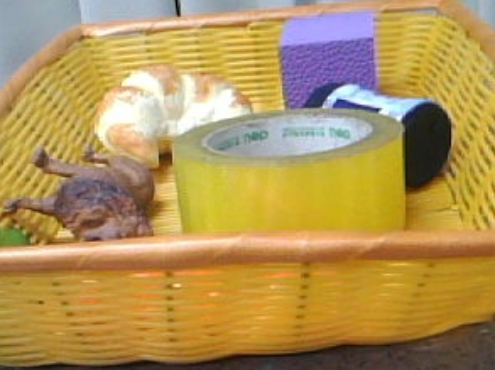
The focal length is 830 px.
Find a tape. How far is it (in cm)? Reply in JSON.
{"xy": [288, 171], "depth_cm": 34.9}
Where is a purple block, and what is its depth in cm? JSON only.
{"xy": [330, 54], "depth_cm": 52.1}
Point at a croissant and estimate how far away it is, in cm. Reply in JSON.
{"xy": [166, 105], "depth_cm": 51.8}
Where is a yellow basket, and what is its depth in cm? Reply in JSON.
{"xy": [210, 294], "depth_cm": 27.7}
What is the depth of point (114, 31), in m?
0.597
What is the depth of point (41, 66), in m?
0.547
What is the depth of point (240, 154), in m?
0.433
